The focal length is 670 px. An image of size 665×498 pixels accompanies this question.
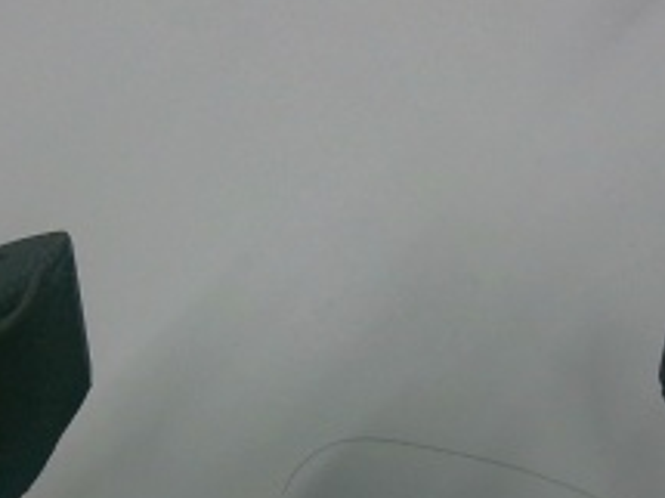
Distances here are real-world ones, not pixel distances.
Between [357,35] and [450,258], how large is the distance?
0.284 feet

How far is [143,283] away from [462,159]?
83 mm

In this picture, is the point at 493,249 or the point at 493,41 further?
the point at 493,41

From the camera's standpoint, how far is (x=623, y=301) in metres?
0.136

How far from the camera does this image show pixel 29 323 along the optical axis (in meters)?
0.078

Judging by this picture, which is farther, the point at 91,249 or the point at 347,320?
the point at 91,249

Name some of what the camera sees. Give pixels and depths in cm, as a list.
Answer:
- hair (480, 459): 12.1 cm

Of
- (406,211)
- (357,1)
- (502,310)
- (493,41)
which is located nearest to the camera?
(502,310)

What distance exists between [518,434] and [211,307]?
0.235 feet

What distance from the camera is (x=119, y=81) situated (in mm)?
209

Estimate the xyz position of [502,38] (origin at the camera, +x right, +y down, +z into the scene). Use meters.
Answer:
(0.048, -0.058, 0.192)

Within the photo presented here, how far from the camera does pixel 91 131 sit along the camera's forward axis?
7.75 inches

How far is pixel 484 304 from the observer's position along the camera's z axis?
5.55 inches

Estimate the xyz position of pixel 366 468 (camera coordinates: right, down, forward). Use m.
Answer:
(0.006, 0.041, 0.123)

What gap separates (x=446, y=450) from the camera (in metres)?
0.123

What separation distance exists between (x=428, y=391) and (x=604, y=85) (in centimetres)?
9.6

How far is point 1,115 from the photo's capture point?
0.684 feet

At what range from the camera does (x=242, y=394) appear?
13.7cm
